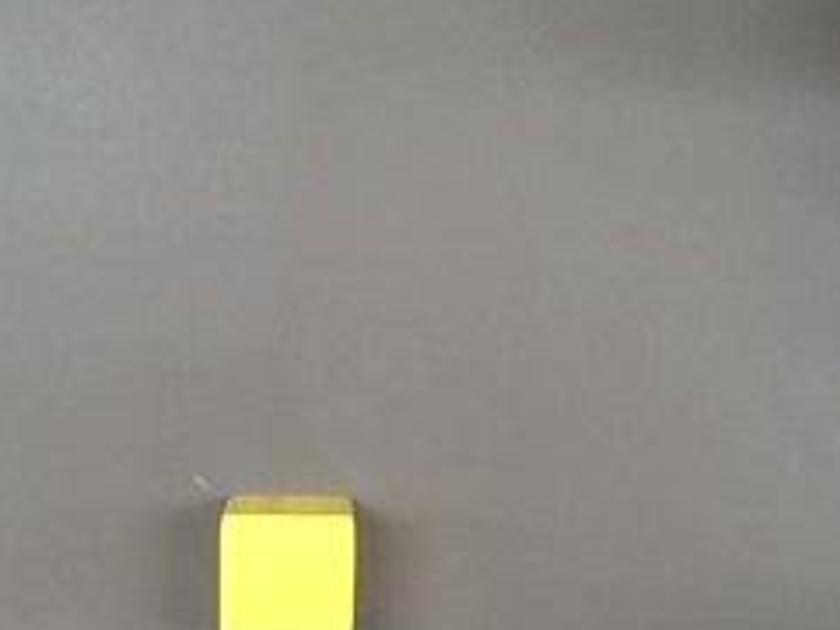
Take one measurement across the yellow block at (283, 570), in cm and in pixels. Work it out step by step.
Physical size ≈ 4.9 cm
Opposite edges: (222, 570), (355, 570)
Apparent size = 355 − 222 = 133 px
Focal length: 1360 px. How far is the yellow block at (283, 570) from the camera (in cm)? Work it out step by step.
Depth = focal length × physical size ÷ apparent size = 1360 × 4.9 ÷ 133 = 50.1 cm
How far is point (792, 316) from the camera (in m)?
0.536
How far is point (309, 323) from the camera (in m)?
0.541
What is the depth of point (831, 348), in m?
0.537
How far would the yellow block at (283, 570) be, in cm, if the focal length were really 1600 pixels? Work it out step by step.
Depth = focal length × physical size ÷ apparent size = 1600 × 4.9 ÷ 133 = 58.9 cm
